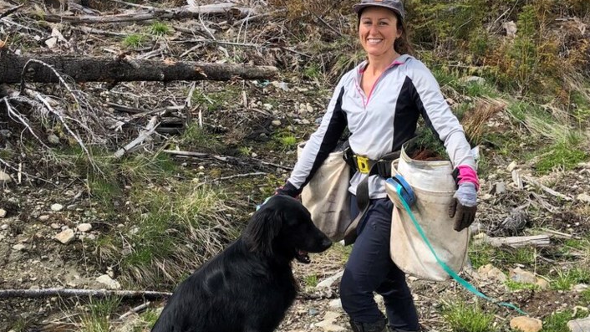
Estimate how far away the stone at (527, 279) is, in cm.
472.9
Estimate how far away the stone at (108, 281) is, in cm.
509.0
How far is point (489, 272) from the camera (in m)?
4.824
